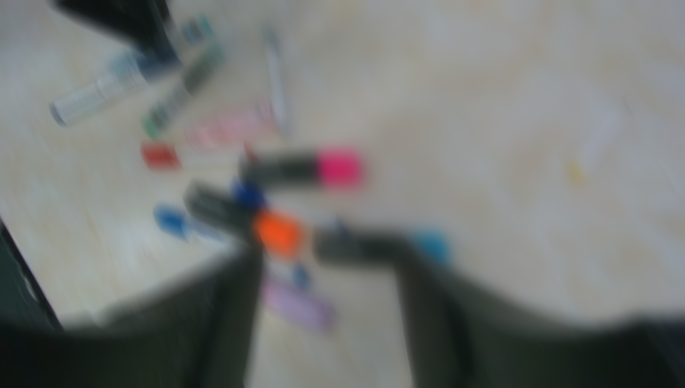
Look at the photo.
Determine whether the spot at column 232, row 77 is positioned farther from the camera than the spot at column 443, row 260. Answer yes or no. Yes
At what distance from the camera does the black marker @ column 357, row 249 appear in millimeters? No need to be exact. About 291 millimeters
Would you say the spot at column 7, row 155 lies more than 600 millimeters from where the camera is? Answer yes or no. No
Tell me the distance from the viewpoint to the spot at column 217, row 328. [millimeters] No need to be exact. About 87 millimeters
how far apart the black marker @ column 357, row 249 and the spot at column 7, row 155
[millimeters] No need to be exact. About 373 millimeters
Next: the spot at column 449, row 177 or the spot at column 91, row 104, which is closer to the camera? The spot at column 449, row 177
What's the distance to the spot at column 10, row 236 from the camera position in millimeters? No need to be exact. About 337 millimeters
